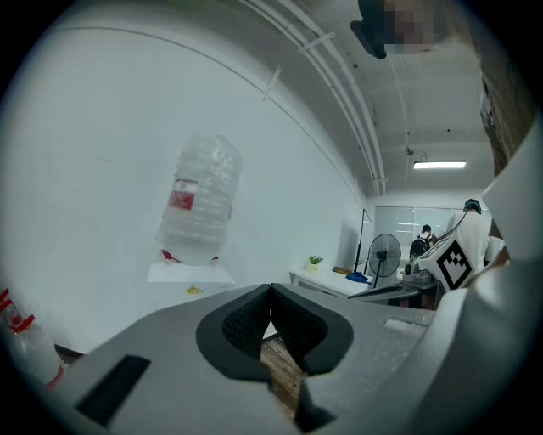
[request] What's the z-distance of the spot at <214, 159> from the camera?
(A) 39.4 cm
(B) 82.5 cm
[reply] (A) 39.4 cm
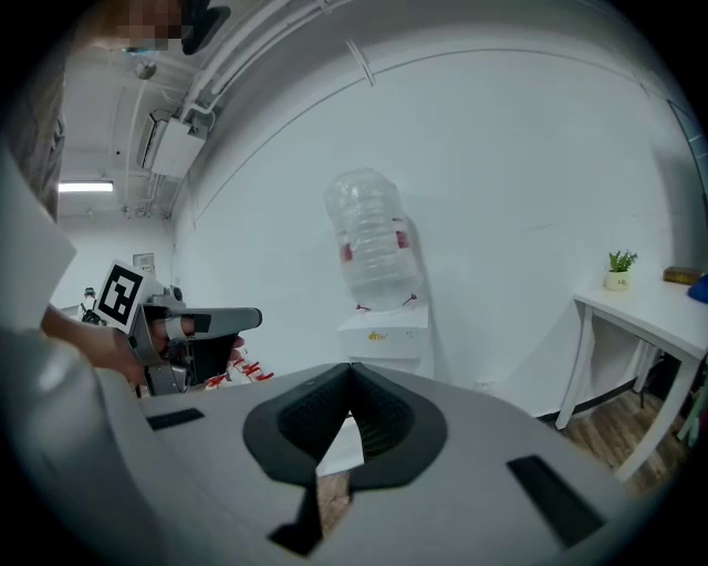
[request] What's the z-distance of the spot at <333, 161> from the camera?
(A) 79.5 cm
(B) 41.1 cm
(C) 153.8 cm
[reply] (A) 79.5 cm
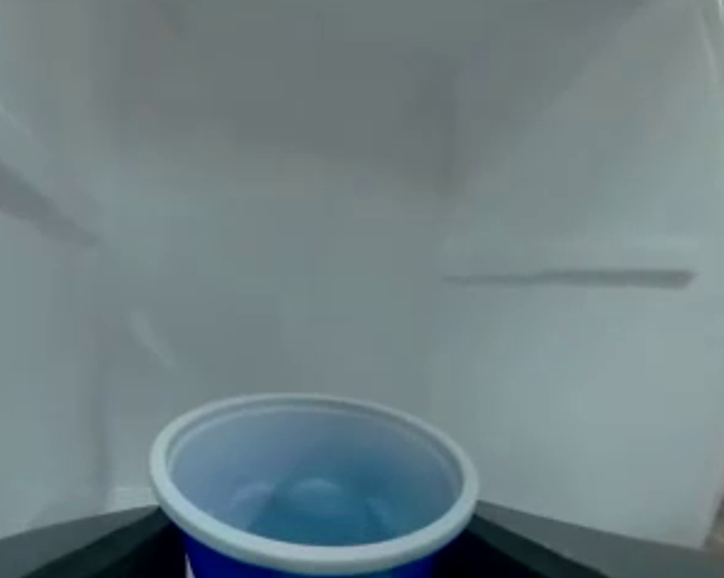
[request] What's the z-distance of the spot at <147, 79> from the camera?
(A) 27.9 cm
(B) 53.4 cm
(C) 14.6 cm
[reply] (C) 14.6 cm
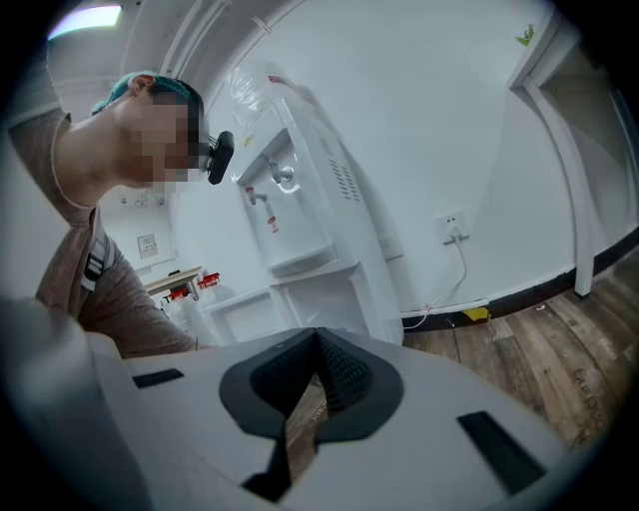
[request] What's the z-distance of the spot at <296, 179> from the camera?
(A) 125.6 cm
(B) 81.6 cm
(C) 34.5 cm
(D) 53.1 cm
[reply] (C) 34.5 cm
